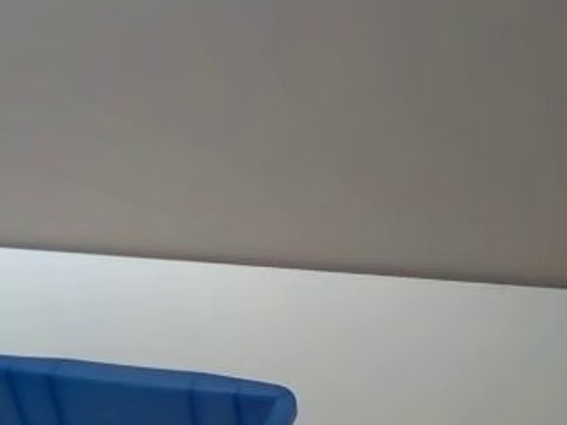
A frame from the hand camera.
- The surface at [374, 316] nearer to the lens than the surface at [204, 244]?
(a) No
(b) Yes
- b
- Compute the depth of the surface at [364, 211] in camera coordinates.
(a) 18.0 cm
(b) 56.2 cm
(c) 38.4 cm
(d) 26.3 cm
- b
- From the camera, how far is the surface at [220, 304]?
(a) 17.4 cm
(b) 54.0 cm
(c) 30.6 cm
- b
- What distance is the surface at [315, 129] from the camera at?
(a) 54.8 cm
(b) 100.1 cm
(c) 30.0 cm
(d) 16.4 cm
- a
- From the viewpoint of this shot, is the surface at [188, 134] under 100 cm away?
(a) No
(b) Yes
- b
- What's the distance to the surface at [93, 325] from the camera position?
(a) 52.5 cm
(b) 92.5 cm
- a
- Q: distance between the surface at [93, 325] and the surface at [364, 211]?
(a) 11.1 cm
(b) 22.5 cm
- b
